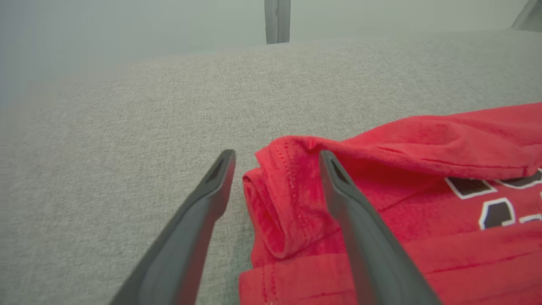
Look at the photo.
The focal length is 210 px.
Let me know the depth of the spot at pixel (140, 156). [inches]
6.7 inches
The spot at pixel (477, 35) farther than the spot at pixel (74, 121) by, in inches?
5.4 inches
From this vantage point, how far off is the spot at pixel (345, 134), in inches?
6.9 inches
I need to know: is the spot at pixel (128, 38) nearer the camera than the spot at pixel (357, 225) is? Yes or no?
no
